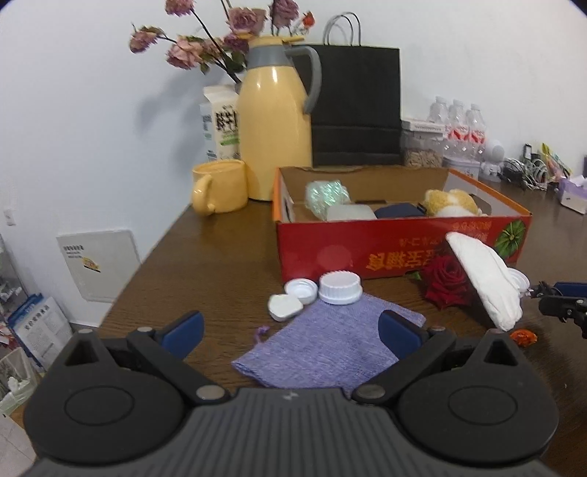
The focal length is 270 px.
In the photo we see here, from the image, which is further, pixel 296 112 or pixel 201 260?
pixel 296 112

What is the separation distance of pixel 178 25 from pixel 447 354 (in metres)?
0.866

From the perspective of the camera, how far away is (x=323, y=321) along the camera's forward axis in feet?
0.708

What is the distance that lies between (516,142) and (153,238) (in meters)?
1.300

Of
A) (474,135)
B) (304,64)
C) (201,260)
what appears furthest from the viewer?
(474,135)

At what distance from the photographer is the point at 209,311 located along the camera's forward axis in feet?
0.828

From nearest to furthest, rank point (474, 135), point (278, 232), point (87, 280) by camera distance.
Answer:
point (278, 232) → point (474, 135) → point (87, 280)

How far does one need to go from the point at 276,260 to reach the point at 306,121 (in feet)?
0.923

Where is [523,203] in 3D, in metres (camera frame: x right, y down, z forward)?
(0.582, -0.104, 0.498)

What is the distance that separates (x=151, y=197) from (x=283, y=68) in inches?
22.92

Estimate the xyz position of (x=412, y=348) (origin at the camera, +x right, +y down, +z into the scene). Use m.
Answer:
(0.051, 0.044, 0.102)

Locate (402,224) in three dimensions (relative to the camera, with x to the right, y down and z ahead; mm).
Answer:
(104, -19, 245)

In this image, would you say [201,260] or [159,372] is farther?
[201,260]

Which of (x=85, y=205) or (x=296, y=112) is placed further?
(x=85, y=205)

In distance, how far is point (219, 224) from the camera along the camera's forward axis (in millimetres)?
427

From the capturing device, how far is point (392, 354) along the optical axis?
0.168 m

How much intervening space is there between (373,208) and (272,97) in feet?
0.851

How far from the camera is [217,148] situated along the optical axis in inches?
20.89

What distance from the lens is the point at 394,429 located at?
45 millimetres

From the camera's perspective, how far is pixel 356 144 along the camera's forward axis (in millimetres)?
594

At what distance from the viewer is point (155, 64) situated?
579 mm

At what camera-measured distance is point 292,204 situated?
0.466 m

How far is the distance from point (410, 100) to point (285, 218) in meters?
0.609
